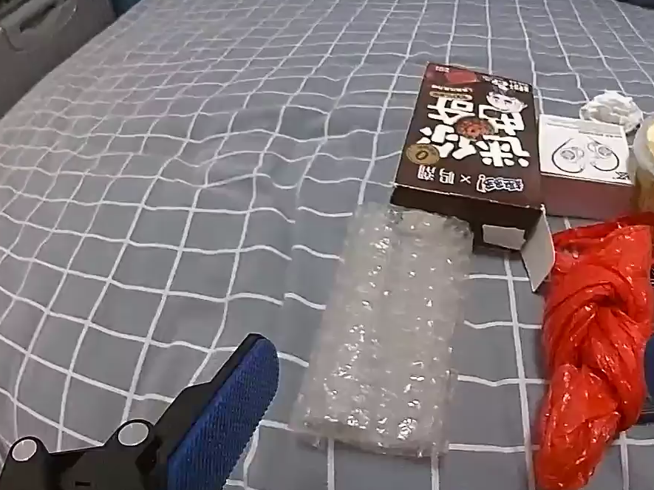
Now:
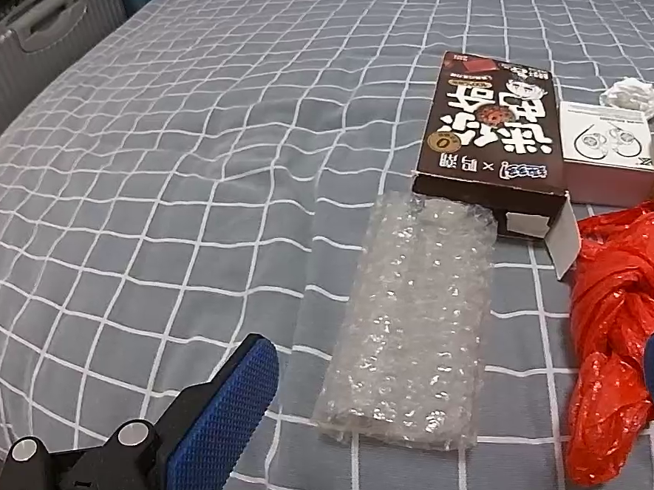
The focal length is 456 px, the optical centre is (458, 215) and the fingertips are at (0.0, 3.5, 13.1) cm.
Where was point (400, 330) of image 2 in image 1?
[375, 339]
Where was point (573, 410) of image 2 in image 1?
[543, 420]
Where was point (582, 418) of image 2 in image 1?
[551, 428]
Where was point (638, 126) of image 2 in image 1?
[616, 140]
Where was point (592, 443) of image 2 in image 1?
[560, 452]
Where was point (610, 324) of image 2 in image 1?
[581, 336]
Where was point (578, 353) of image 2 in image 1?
[549, 364]
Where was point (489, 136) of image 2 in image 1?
[467, 149]
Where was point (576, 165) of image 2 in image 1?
[553, 179]
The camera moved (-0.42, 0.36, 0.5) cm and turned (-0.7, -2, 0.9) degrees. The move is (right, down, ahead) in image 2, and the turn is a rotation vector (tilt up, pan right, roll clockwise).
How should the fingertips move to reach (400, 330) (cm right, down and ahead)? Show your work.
Same point in image 1: (375, 339)
Lens distortion: small
Without the rotation = (375, 339) rotated by (0.7, 2, -0.9) degrees = (393, 334)
Parallax in x = 393 − 400 = -7 px, too small to triangulate
Estimated depth ≈ 21.2 cm
Right of the camera ≈ -2.8 cm
Down from the camera ≈ 5.5 cm
Offset = (right, down, depth) − fingertips = (-2.8, 5.5, 21.2) − (0.0, 3.5, 13.1) = (-2.8, 2.0, 8.1) cm
Between the fingers? no
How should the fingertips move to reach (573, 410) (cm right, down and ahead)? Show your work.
Same point in image 1: (543, 420)
Lens distortion: too large to triangulate
Estimated depth ≈ 17.4 cm
Right of the camera ≈ 4.8 cm
Down from the camera ≈ 8.1 cm
Offset = (right, down, depth) − fingertips = (4.8, 8.1, 17.4) − (0.0, 3.5, 13.1) = (4.8, 4.6, 4.3) cm
Between the fingers? no
